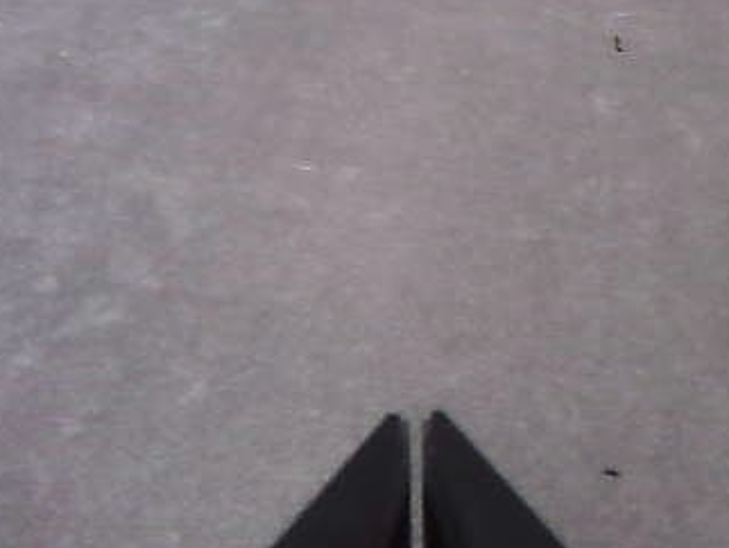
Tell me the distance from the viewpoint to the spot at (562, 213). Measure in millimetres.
361
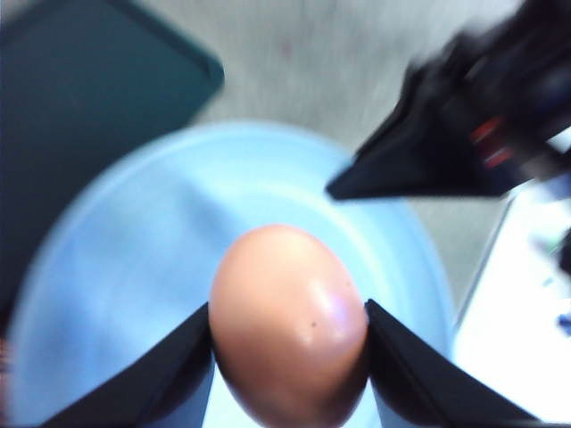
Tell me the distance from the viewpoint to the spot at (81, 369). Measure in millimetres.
175
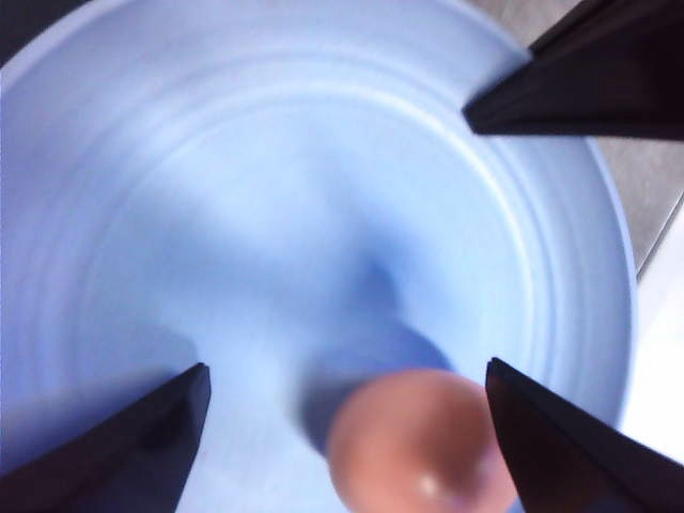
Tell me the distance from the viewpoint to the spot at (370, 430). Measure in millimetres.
122
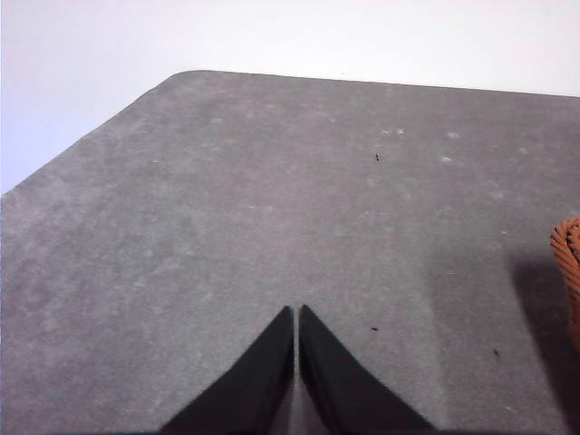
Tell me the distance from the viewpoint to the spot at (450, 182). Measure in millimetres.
432
